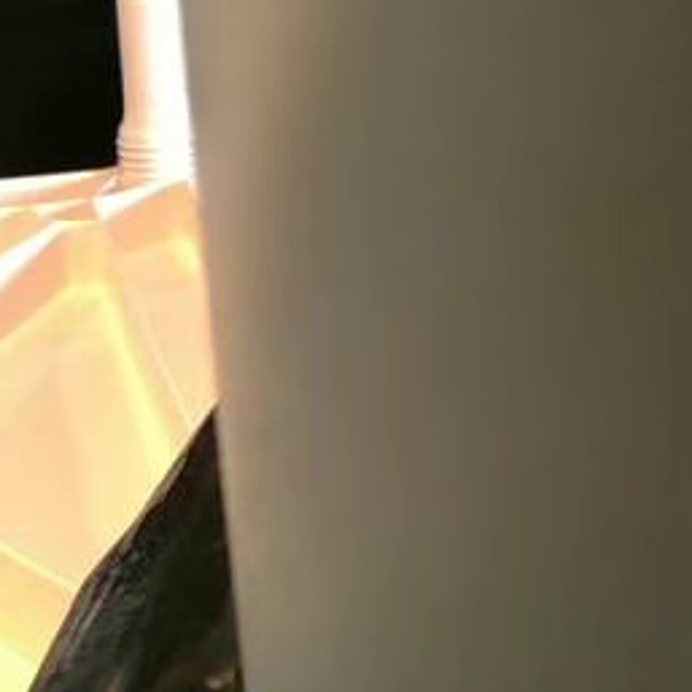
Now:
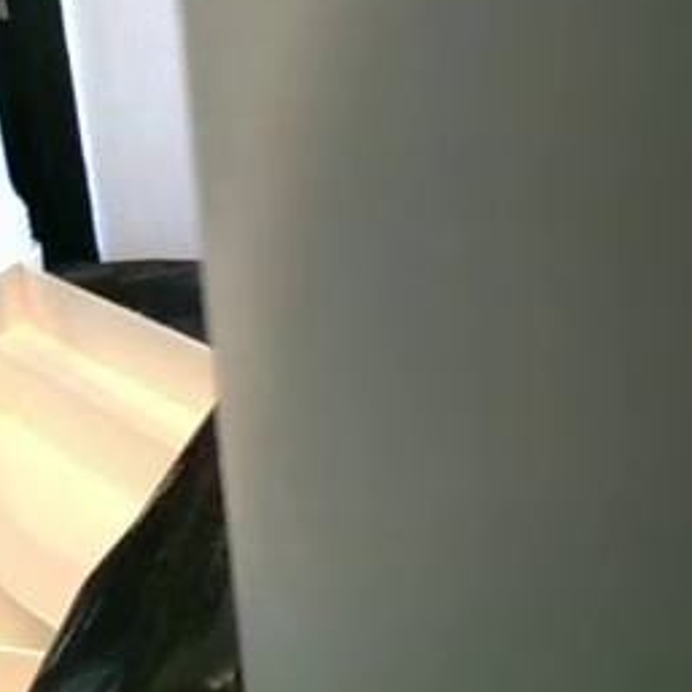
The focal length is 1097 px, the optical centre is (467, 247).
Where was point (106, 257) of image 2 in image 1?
hidden
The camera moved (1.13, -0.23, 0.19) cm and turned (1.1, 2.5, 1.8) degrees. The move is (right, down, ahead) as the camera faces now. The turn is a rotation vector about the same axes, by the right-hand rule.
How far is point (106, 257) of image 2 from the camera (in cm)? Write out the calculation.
Match in image 1: hidden, so can't triangulate
Estimated depth: about 58.0 cm
